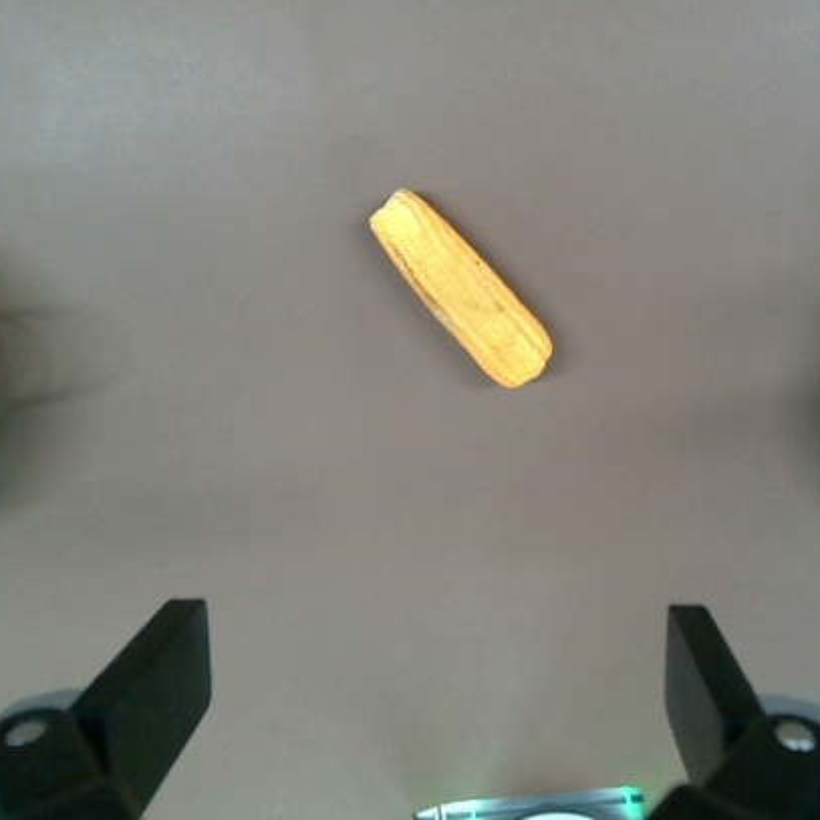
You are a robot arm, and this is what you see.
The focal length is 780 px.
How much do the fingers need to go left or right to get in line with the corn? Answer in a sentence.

I'd say 0.4cm right.

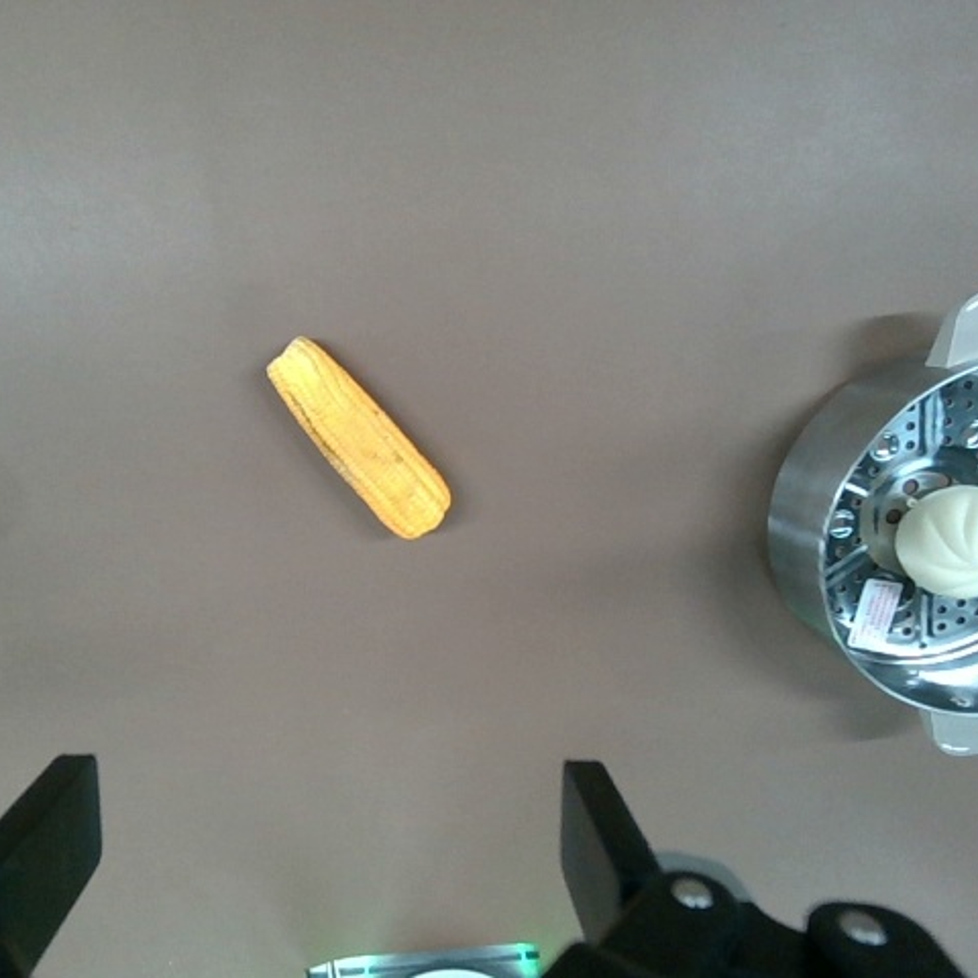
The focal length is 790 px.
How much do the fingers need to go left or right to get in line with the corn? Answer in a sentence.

I'd say 2.3cm left.

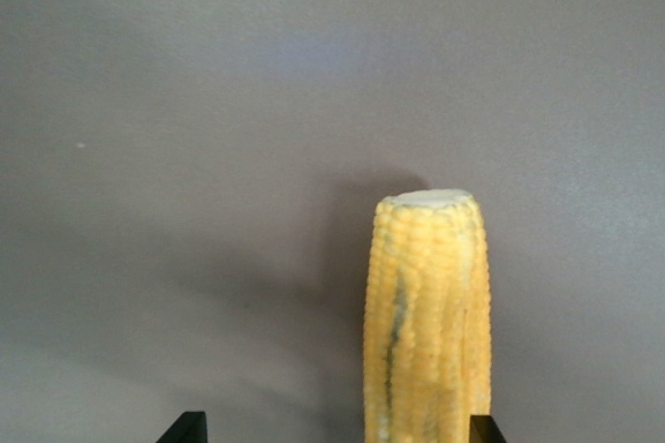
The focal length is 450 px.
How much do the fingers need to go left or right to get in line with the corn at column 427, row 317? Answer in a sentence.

I'd say 2.8cm right.

